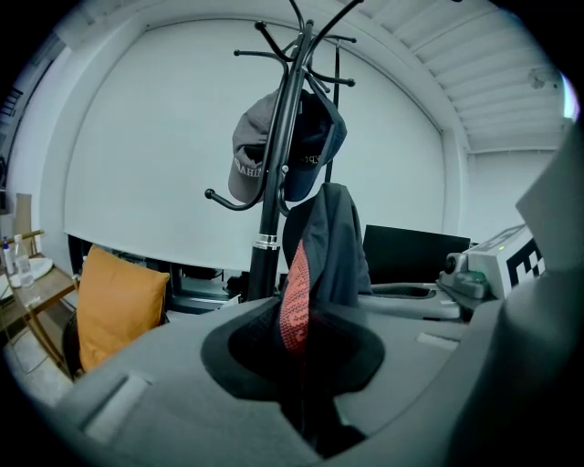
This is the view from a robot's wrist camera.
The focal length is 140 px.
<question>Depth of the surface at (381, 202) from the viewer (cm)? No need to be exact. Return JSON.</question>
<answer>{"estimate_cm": 78}</answer>
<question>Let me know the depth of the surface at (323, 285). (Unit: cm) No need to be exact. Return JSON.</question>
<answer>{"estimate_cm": 11}</answer>
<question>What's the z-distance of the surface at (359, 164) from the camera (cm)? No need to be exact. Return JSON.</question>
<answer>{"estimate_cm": 70}</answer>
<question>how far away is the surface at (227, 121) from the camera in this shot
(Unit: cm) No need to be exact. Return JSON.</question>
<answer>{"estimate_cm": 48}</answer>
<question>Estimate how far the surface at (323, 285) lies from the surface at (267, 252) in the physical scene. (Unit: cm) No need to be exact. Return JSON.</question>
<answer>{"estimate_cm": 14}</answer>
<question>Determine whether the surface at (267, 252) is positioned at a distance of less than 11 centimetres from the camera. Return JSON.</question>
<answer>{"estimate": false}</answer>
